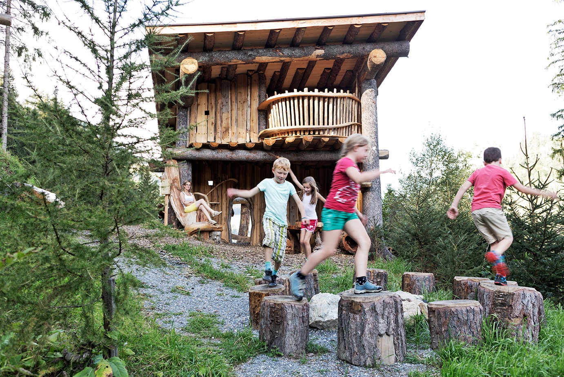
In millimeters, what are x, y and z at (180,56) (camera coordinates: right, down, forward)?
(-2417, -3137, 9555)

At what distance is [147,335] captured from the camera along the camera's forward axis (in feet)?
11.4

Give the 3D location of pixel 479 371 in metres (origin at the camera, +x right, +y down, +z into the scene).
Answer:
(1.49, 1.38, 3.03)

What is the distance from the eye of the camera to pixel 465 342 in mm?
3520

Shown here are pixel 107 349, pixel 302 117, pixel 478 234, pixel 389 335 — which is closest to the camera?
pixel 107 349

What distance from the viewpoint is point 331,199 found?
3828 mm

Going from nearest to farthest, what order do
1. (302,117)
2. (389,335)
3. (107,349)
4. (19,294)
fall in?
(19,294) → (107,349) → (389,335) → (302,117)

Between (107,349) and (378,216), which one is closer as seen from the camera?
(107,349)

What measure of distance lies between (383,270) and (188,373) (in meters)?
3.49

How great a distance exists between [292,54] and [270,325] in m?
7.59

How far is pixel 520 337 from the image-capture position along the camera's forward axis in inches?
144

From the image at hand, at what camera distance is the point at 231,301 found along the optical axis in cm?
570

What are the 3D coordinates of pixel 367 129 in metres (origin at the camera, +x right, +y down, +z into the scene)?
(2.09, -1.43, 9.77)

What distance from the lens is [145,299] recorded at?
16.8 feet

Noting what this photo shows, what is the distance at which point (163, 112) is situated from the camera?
302cm

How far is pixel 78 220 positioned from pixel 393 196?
12.8m

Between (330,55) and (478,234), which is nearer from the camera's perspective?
(478,234)

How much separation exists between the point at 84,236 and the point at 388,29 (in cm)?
893

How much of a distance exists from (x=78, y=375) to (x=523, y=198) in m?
5.77

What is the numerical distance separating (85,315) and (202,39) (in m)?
8.20

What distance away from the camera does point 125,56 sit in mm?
2992

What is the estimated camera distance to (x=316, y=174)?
13.0 meters

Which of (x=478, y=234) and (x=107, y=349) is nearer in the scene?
(x=107, y=349)
